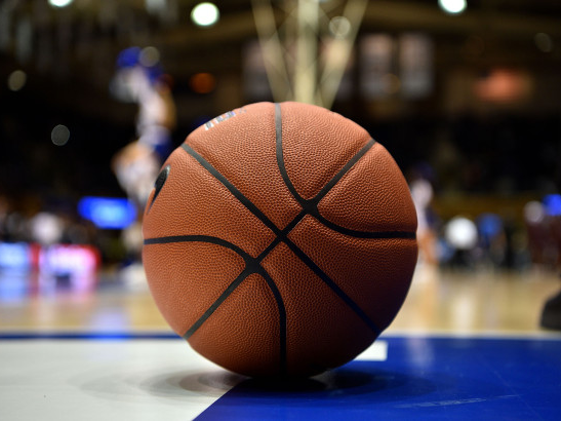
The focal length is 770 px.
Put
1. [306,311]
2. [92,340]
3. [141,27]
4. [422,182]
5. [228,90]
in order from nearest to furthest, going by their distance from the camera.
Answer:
[306,311]
[92,340]
[422,182]
[141,27]
[228,90]

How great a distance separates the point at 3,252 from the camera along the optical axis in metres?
15.3

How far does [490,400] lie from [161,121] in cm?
637

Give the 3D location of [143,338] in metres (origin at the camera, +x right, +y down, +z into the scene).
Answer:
(-0.62, 0.58, 3.48)

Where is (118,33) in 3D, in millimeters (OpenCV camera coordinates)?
(-3770, -4115, 17956)

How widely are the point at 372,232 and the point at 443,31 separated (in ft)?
60.2

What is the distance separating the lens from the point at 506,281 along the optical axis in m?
10.0

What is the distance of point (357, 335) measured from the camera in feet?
7.20

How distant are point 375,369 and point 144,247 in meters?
0.88

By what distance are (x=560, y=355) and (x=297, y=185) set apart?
4.55ft

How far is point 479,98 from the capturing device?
71.1 ft

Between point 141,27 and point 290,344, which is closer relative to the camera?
point 290,344

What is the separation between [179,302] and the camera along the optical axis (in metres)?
2.23

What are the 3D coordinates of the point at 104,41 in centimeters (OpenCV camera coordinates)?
(-420, -401, 1836)

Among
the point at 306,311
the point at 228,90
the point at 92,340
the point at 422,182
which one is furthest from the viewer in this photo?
the point at 228,90

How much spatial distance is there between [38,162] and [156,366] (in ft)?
59.9

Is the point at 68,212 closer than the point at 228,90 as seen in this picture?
Yes

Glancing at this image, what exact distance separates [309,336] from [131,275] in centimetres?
620

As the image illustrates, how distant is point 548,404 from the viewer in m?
1.97

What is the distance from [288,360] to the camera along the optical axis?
217 cm

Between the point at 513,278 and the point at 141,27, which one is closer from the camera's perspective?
the point at 513,278

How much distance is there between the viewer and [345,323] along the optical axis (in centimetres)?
215

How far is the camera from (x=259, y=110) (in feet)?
7.63
